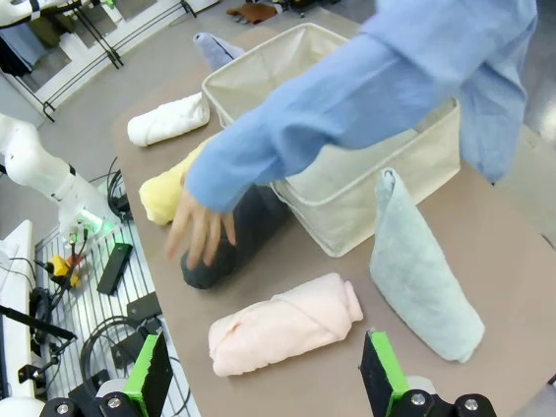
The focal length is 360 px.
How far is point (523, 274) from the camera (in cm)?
41.8
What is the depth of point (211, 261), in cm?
49.9
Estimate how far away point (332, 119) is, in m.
0.36
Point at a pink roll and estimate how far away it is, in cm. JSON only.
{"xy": [313, 315], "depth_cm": 44.4}
